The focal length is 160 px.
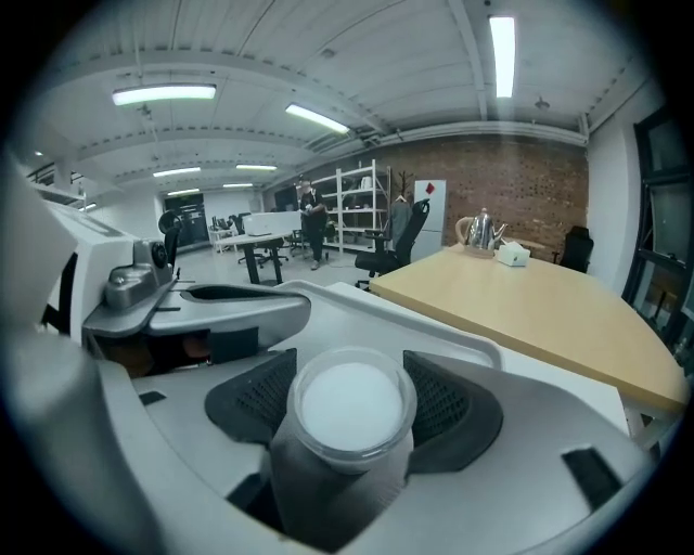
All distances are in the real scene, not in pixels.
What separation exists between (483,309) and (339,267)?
273.0 centimetres

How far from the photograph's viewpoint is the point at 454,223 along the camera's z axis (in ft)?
8.648

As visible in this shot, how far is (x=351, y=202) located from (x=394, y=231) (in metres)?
1.446

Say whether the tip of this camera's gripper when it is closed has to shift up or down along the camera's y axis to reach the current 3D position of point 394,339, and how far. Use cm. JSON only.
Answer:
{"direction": "down", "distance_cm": 3.3}

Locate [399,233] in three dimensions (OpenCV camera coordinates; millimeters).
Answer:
(965, -734, 2867)

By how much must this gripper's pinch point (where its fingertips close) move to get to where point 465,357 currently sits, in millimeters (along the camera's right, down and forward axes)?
(149, 46, 52)

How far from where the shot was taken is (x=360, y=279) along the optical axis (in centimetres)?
242.7

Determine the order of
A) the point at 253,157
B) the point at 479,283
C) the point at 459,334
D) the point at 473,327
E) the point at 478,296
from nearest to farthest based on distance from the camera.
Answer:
the point at 459,334
the point at 473,327
the point at 478,296
the point at 479,283
the point at 253,157

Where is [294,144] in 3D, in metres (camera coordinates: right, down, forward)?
(-1.243, -3.086, 3.231)

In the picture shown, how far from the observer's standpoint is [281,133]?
2798 millimetres

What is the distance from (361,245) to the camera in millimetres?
3931

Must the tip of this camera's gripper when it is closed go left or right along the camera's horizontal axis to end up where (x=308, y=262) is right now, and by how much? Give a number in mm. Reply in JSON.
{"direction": "left", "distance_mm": 772}

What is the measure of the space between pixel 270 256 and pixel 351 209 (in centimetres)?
204.7

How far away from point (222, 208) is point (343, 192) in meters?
5.231

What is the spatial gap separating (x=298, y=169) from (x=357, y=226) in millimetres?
3186

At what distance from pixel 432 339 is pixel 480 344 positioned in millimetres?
63

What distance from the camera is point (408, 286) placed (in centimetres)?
38.8

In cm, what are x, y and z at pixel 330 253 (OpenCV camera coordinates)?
(-40.2, -51.1, 399.6)

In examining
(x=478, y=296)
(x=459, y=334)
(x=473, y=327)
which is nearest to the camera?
(x=459, y=334)

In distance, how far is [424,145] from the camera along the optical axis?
8.241ft

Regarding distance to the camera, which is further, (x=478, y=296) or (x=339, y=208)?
(x=339, y=208)

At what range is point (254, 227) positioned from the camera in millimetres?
1685

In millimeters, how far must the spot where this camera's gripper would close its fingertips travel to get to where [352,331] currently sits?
120

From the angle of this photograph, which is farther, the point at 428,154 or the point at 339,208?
the point at 339,208

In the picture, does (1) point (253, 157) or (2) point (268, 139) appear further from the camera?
(1) point (253, 157)

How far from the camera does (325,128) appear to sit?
2777 millimetres

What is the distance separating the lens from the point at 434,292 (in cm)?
35.7
